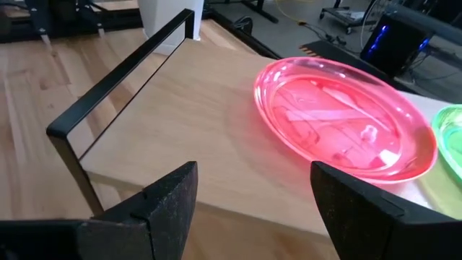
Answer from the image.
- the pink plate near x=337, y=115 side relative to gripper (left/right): Right.
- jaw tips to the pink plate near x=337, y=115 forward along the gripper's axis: 4.2 in.
